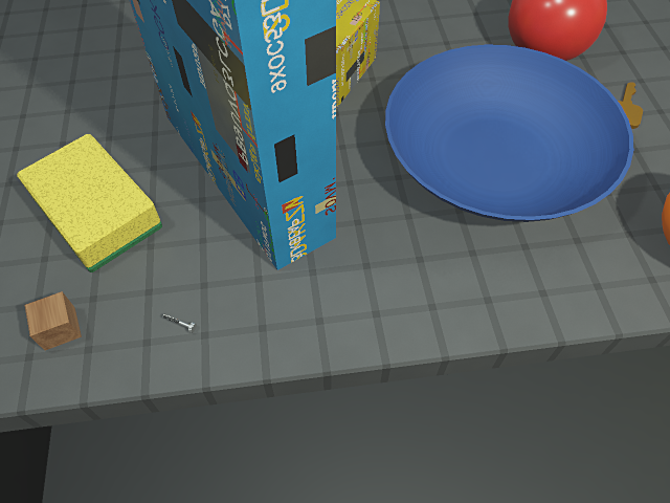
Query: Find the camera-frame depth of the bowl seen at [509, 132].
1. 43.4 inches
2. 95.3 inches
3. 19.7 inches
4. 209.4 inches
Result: 3
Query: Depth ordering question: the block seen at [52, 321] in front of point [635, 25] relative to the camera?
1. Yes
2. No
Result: 1
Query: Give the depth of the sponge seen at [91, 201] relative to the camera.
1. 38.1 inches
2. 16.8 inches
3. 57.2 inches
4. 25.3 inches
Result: 2
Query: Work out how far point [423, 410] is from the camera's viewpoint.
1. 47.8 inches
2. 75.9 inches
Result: 1
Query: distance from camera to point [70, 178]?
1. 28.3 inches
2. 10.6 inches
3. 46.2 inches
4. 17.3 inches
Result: 4
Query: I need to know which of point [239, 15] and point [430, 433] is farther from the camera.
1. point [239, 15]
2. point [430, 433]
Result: 2
